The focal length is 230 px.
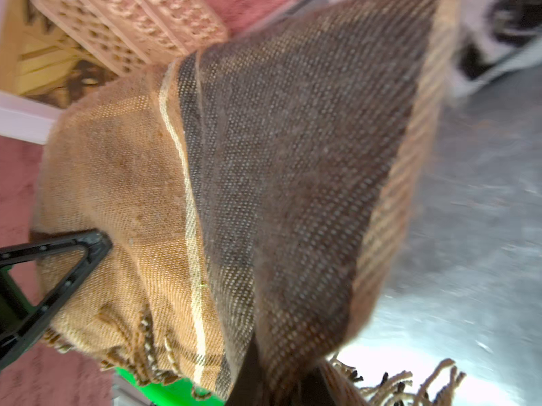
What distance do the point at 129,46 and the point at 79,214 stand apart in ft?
1.325

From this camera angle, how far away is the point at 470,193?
255mm

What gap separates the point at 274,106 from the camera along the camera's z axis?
0.296 ft

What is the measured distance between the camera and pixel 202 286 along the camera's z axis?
150 millimetres

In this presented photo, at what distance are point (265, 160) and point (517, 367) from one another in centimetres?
33.0

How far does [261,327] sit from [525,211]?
1.028 ft

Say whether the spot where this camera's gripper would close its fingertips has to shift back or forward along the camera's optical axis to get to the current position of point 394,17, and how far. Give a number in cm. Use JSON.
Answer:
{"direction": "back", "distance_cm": 3.1}

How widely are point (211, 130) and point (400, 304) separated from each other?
30.0 cm

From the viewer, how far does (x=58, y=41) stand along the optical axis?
0.409 meters

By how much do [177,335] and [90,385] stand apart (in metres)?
0.671

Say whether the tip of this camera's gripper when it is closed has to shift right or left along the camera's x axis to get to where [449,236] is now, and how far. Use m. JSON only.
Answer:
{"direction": "right", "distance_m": 0.207}

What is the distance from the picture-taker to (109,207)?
16.3 centimetres

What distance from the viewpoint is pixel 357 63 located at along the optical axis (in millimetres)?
70

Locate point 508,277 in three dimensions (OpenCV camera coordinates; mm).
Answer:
(251, 74, 232)

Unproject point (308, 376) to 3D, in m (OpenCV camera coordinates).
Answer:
(0.011, 0.046, 0.066)

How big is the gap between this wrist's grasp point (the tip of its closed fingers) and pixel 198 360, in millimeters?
97

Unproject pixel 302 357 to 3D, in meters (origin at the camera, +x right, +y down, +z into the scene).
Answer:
(0.010, 0.044, 0.071)

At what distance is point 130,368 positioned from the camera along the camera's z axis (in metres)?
0.183

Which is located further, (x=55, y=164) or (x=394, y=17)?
(x=55, y=164)

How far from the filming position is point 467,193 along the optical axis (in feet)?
0.844

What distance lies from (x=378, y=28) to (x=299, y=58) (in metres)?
0.026

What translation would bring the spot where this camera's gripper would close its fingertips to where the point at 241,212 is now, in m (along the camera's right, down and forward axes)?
(-0.017, -0.046, 0.002)

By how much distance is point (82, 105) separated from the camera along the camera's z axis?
0.550 ft

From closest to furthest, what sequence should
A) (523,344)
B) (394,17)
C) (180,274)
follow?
(394,17)
(180,274)
(523,344)

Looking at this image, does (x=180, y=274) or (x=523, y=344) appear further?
(x=523, y=344)

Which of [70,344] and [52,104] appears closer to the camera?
[70,344]

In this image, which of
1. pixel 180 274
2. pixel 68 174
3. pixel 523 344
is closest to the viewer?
pixel 180 274
